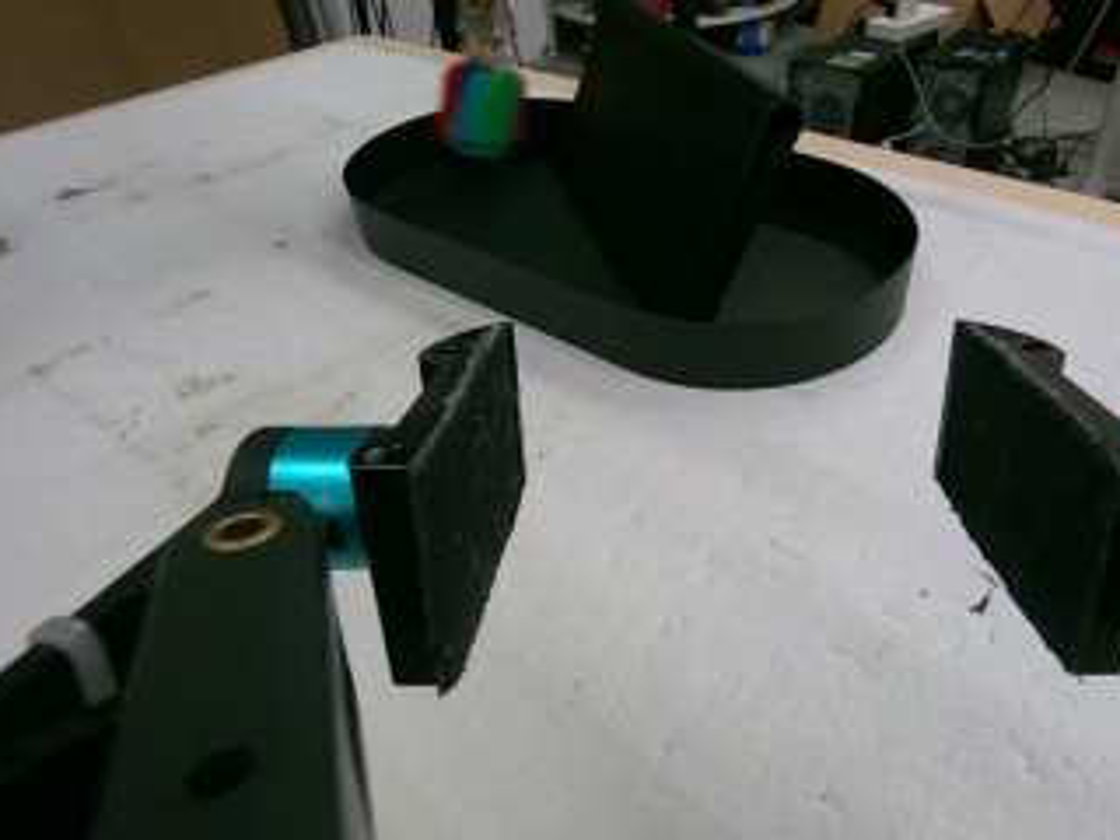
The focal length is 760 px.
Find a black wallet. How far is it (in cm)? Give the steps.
Position in the image: (680, 138)
Edges: (610, 260), (708, 48)
Apparent span = sqrt((708 - 610)^2 + (260 - 48)^2) = 234 px
True span ≈ 10.1 cm
Distance from the camera = focal length * true span / apparent span = 760 * 10.1 / 234 = 32.8 cm
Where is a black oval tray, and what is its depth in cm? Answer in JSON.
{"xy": [467, 218], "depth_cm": 40.0}
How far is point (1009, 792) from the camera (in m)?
0.170
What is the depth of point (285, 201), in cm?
42.7
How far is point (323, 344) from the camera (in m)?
0.315
